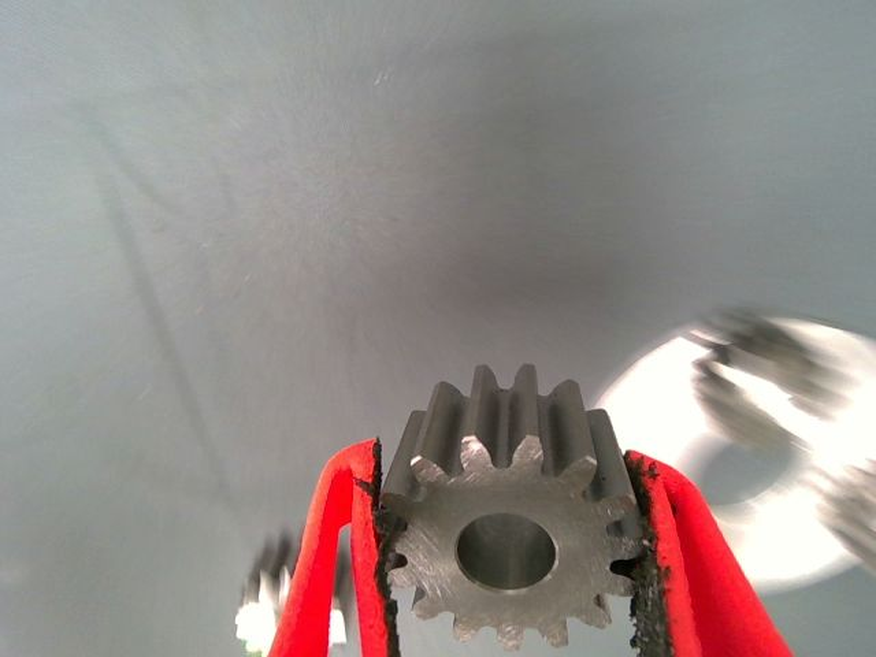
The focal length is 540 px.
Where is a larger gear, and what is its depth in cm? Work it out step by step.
Pixel: (509, 492)
Opposite edges: (399, 517), (633, 495)
Apparent size = √((633 − 399)² + (517 − 495)²) = 235 px
Actual size ≈ 3.4 cm
Distance from the camera = focal length × actual size / apparent size = 540 × 3.4 / 235 = 7.8 cm
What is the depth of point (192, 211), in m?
0.189
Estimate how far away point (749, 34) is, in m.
0.163
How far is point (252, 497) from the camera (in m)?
0.244
